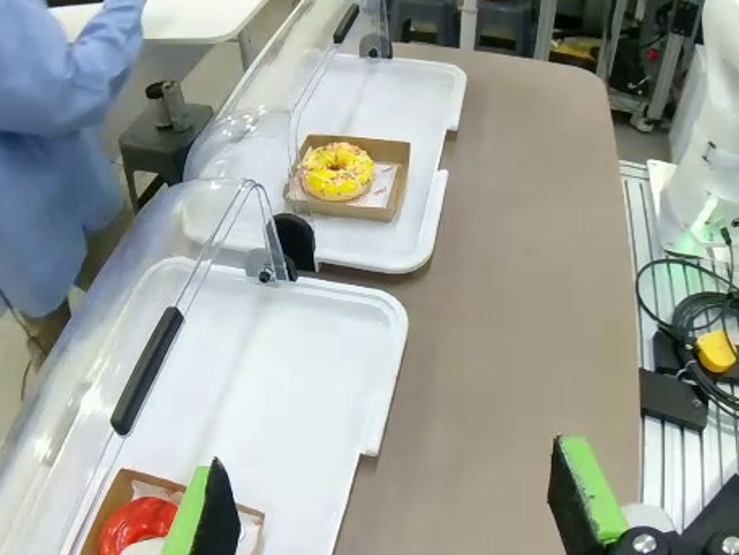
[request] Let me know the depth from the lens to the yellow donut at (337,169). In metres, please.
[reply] About 0.742 m.
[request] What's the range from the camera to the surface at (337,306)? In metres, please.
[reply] Maybe 0.614 m.
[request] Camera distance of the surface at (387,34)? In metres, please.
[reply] The camera is 0.897 m from the surface at (387,34).
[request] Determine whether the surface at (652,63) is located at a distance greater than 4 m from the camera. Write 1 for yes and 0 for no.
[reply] 0
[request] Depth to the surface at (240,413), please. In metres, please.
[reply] Roughly 0.541 m from the viewpoint.
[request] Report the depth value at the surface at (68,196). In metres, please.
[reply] The depth is 0.689 m.
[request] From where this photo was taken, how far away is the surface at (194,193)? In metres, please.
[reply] Maybe 0.482 m.
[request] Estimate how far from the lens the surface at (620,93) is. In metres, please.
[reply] Approximately 2.300 m.
